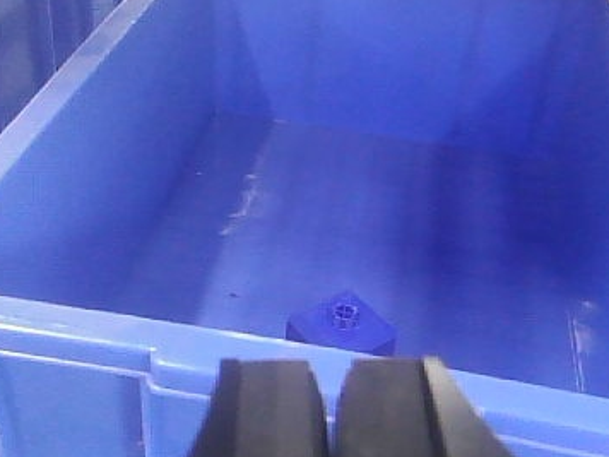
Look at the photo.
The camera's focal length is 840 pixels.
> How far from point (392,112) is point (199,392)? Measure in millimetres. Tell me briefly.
Somewhere around 482 millimetres.
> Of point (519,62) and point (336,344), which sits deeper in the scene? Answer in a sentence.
It's point (519,62).
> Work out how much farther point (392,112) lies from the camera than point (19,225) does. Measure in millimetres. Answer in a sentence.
It's 334 millimetres deeper.
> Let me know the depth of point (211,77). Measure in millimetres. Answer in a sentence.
The camera is 753 millimetres from point (211,77).
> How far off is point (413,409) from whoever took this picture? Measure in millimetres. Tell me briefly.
102 millimetres, roughly.
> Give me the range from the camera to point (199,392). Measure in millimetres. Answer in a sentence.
The camera is 316 millimetres from point (199,392).
